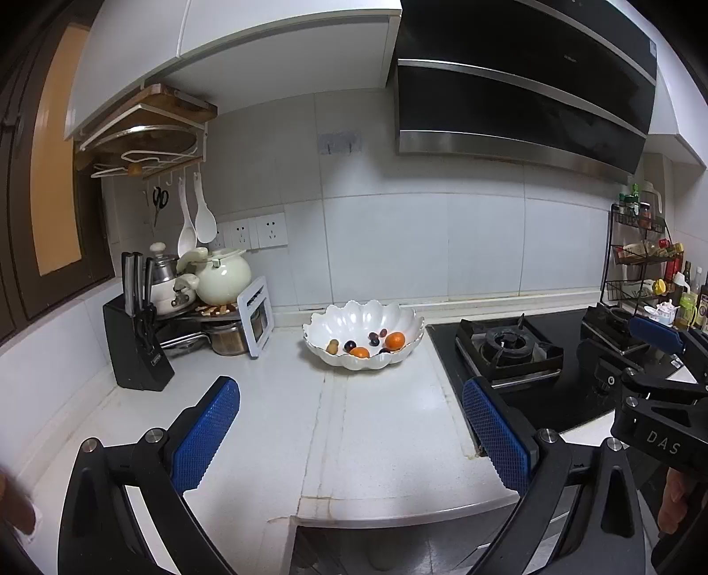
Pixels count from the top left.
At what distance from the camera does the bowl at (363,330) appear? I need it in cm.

72.3 cm.

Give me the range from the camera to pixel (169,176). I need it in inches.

22.3 in.

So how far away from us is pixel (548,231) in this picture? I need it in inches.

26.6 in.

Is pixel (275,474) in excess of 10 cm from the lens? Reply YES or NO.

YES.

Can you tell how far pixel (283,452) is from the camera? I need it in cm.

37.6 cm.

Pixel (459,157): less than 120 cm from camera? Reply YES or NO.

YES.

